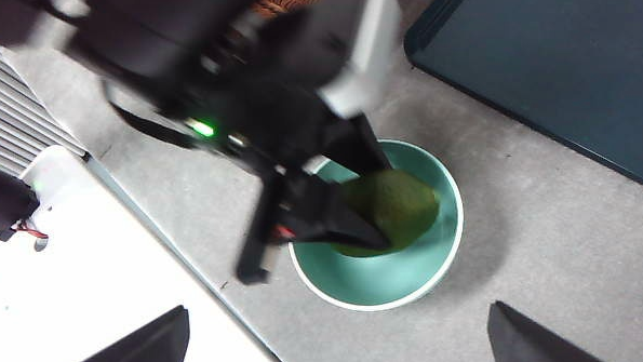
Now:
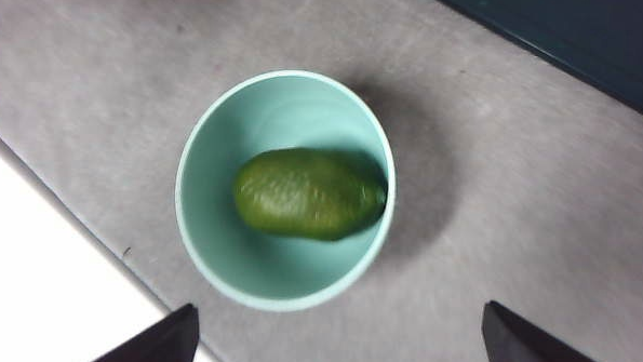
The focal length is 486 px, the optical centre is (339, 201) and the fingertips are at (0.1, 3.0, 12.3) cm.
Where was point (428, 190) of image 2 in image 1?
[481, 242]
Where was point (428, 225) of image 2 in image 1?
[481, 268]
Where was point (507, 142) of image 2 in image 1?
[545, 206]
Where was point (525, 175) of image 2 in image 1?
[560, 232]
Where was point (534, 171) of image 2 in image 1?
[567, 229]
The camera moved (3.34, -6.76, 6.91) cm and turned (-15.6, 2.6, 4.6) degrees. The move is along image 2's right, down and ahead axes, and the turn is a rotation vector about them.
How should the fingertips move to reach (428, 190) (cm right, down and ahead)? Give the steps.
In image 1: (481, 242)
Lens distortion: small
Corrected for the turn = (481, 242) rotated by (15.6, -2.6, -4.6) degrees = (457, 98)
Disparity in y = 98 - 190 = -92 px
Pixels from centre = 98 - 201 = -103 px
Depth = (focal length · move down - pixels from centre · move ahead) / disparity = (486 · (-6.76) - (-103) · 6.91) / (-92) = (-3285.36 - (-711.73)) / (-92) = -2573.63 / (-92) = 28.0 cm
Right of the camera = (x - centre x) · depth / focal length = (428 - 339) · 28.0 / 486 = 5.1 cm
Down from the camera = (y - centre y) · depth / focal length = (190 - 201) · 28.0 / 486 = -0.6 cm
From the fingertips = (right, down, depth) - fingertips = (5.1, -0.6, 28.0) - (0.1, 3.0, 12.3) = (5.0, -3.6, 15.7) cm
Is that point where the fingertips would close? no
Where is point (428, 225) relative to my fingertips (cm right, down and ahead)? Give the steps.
In image 1: (481, 268)
Lens distortion: small
Corrected for the turn = (481, 268) rotated by (15.6, -2.6, -4.6) degrees = (457, 124)
Disparity in y = 124 - 225 = -101 px
Pixels from centre = 124 - 201 = -77 px
Depth = (focal length · move down - pixels from centre · move ahead) / disparity = (486 · (-6.76) - (-77) · 6.91) / (-101) = (-3285.36 - (-532.07)) / (-101) = -2753.29 / (-101) = 27.3 cm
Right of the camera = (x - centre x) · depth / focal length = (428 - 339) · 27.3 / 486 = 5.0 cm
Down from the camera = (y - centre y) · depth / focal length = (225 - 201) · 27.3 / 486 = 1.3 cm
From the fingertips = (right, down, depth) - fingertips = (5.0, 1.3, 27.3) - (0.1, 3.0, 12.3) = (4.9, -1.7, 15.0) cm
Is that point where the fingertips would close? no
